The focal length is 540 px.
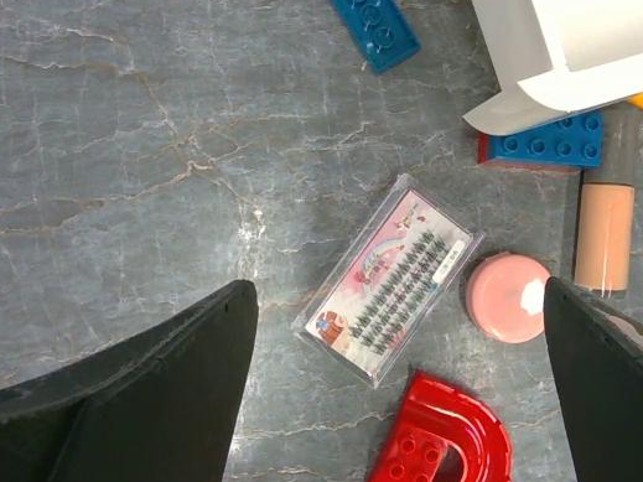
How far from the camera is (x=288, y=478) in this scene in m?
0.337

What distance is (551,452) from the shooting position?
0.334 meters

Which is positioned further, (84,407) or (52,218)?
(52,218)

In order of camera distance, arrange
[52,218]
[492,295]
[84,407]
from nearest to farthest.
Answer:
1. [84,407]
2. [492,295]
3. [52,218]

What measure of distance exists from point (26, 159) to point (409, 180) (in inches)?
8.74

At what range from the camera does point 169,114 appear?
33.2 cm

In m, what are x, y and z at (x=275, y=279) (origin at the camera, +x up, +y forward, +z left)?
(-0.023, 0.333, 0.026)

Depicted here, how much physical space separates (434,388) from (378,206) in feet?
0.381

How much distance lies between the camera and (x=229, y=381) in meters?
0.130

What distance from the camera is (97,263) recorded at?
1.100 feet

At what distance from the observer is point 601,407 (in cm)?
10.0

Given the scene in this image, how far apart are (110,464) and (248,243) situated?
0.255 metres

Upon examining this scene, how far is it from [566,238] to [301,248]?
17.1 centimetres

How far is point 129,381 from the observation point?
0.086 m

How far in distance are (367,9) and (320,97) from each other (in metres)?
0.061

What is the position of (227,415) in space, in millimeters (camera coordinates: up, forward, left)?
(-40, 129, 21)

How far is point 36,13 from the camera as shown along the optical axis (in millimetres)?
331

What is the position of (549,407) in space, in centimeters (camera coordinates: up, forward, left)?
(-10.9, 33.3, -14.9)

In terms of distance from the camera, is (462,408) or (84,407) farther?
(462,408)

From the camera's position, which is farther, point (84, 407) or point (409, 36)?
point (409, 36)

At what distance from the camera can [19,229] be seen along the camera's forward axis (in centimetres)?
33.6

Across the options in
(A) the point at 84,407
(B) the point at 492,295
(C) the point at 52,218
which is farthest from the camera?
(C) the point at 52,218

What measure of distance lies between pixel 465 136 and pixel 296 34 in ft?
0.399
